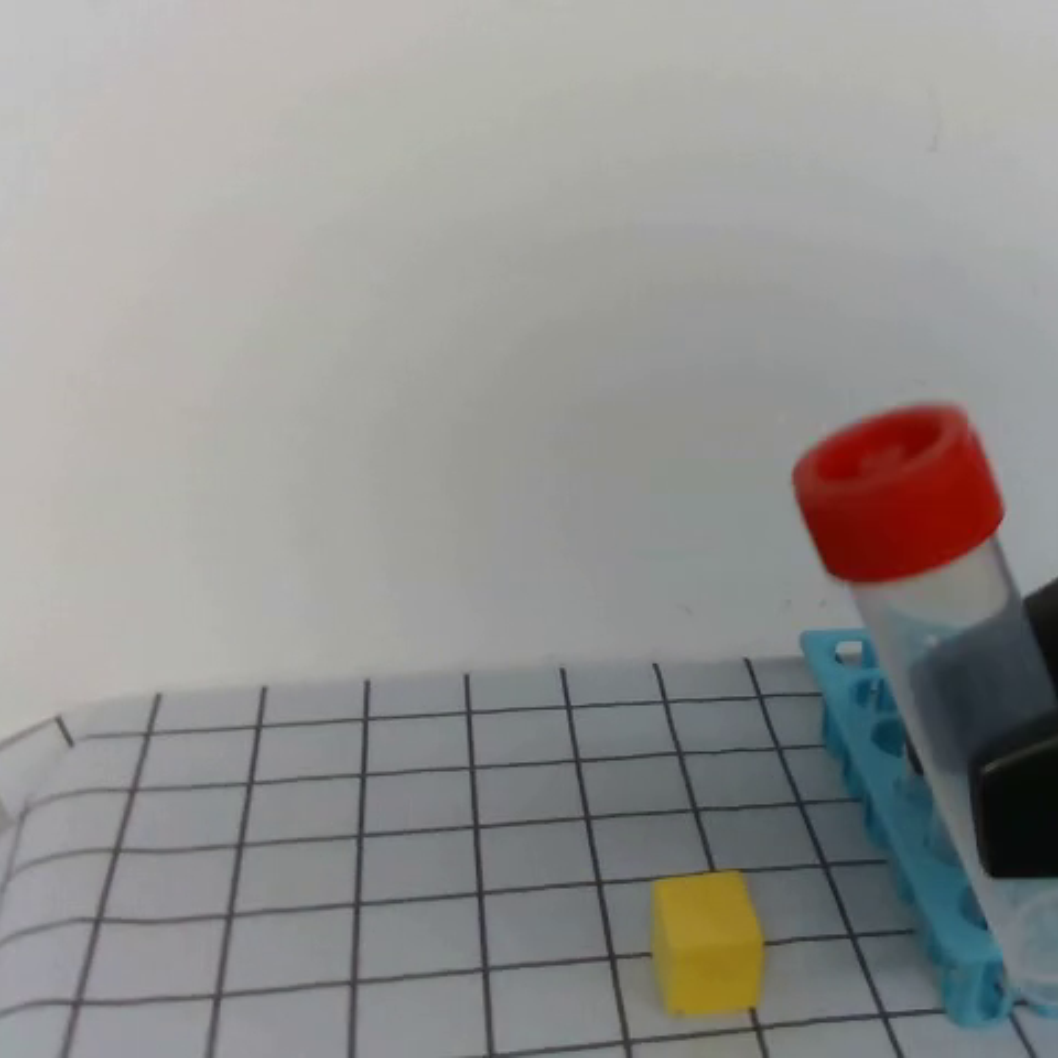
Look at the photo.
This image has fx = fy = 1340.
- Test: the yellow cube @ 708,937 width greater than 80 millimetres? Return a boolean.
- False
